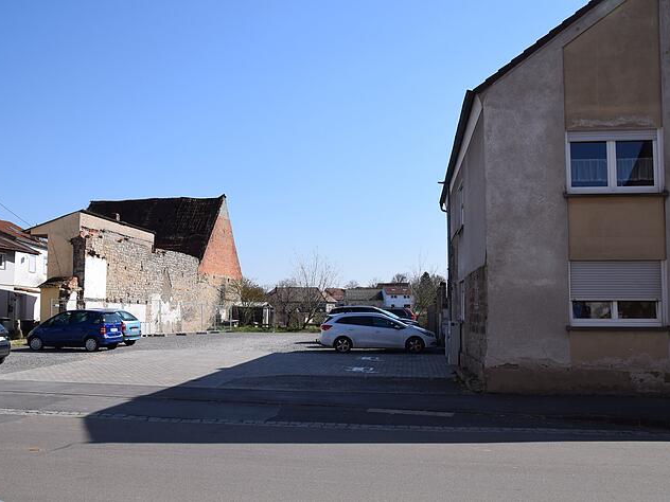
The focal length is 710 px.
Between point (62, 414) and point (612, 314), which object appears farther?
point (612, 314)

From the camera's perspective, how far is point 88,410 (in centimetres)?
1253

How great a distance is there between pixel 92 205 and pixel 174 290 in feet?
61.1

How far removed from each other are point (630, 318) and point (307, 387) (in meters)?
6.97

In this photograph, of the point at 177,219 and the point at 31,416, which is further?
the point at 177,219

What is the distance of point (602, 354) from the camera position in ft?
46.5

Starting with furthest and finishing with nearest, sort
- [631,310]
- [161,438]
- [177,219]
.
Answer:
[177,219], [631,310], [161,438]

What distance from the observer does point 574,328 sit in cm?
1419

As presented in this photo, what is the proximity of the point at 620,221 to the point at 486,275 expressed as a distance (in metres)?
2.84

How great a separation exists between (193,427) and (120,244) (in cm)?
2994

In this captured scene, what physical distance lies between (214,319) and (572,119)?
4052 centimetres

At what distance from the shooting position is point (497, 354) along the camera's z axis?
14385mm

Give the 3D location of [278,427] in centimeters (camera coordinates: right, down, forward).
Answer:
(-89, 276, 1103)

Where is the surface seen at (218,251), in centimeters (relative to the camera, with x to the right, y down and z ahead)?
(-928, 4, 5626)

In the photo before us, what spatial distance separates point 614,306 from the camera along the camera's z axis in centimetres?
1438

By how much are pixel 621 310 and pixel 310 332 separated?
30.2 metres

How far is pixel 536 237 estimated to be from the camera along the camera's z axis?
572 inches

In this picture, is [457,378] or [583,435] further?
[457,378]

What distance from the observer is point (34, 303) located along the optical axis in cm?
4132

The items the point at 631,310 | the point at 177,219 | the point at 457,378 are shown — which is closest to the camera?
the point at 631,310

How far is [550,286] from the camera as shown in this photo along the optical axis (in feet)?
47.2

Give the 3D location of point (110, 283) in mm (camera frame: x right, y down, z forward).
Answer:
(-12080, 1742, 37713)

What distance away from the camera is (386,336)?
26.2 meters
